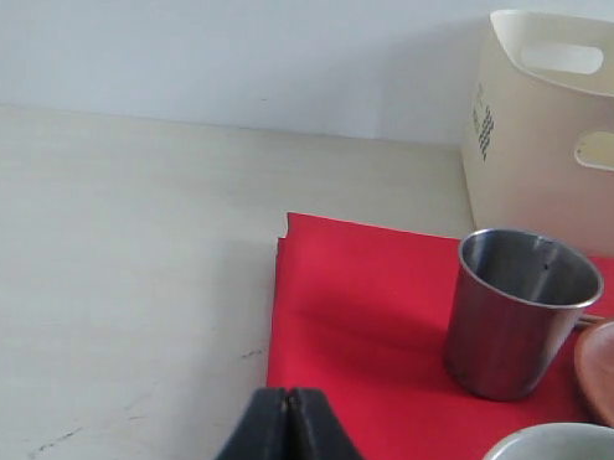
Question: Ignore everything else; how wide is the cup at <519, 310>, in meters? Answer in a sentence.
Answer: The physical width of the cup at <519, 310> comes out to 0.065 meters.

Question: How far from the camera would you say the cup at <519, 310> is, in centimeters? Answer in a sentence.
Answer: The cup at <519, 310> lies at roughly 31.5 centimeters from the camera.

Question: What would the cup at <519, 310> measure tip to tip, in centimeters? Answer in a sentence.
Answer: The object referred to as the cup at <519, 310> is roughly 9.9 centimeters long.

